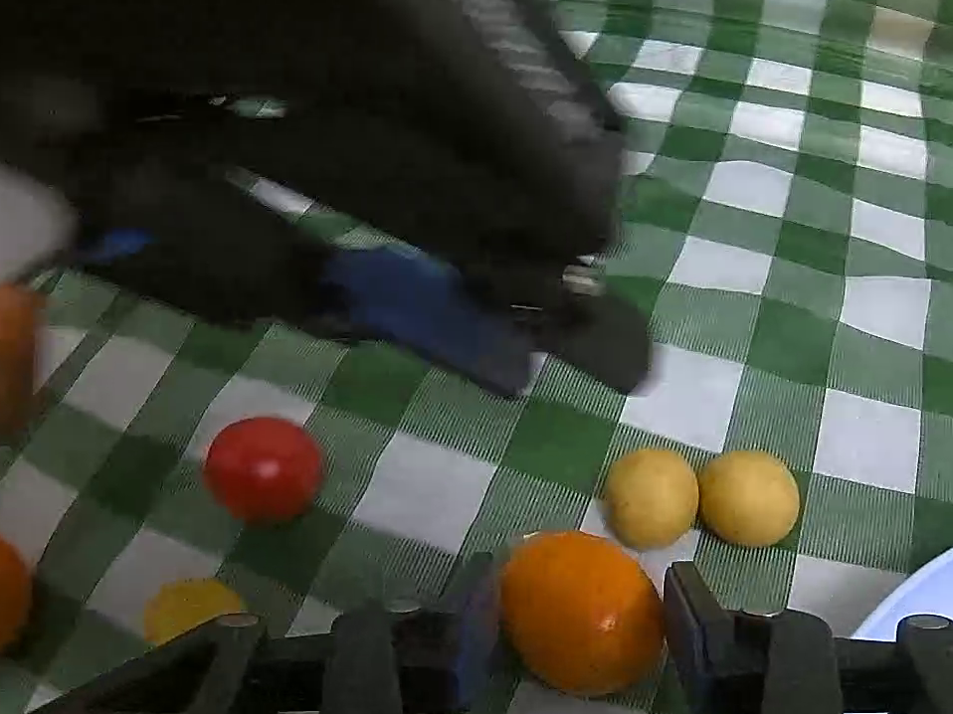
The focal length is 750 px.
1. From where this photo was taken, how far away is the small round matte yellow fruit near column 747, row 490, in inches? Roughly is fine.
8 in.
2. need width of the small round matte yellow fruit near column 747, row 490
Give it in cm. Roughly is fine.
3 cm.
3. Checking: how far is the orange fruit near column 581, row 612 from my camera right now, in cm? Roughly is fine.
13 cm.
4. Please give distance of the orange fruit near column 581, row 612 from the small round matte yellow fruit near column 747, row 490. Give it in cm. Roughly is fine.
8 cm.
